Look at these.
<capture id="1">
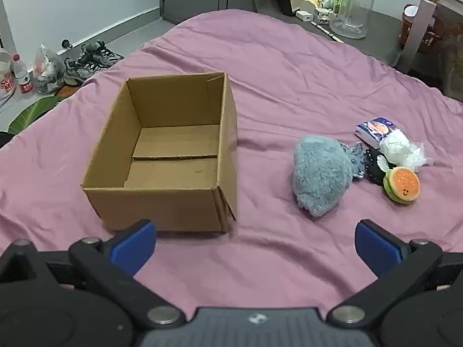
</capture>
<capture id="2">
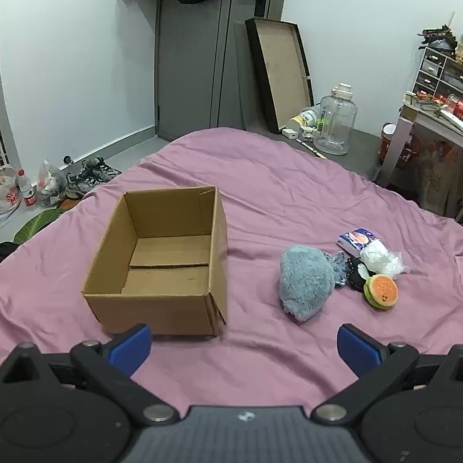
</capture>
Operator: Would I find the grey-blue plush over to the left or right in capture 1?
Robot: right
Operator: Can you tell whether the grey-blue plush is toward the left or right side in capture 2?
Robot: right
